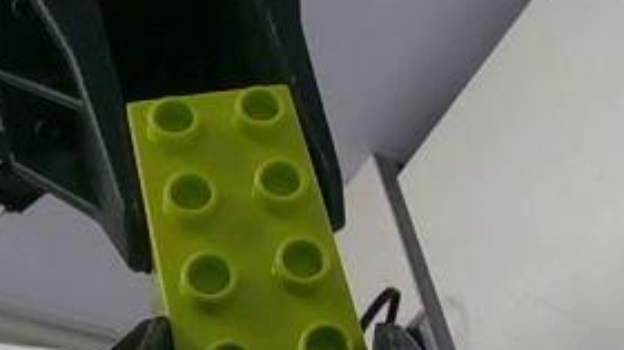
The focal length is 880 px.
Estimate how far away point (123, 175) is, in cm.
16.3
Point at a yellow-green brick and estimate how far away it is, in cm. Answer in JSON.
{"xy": [244, 257], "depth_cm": 14.9}
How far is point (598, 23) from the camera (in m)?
0.585
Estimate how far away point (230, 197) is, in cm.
15.5
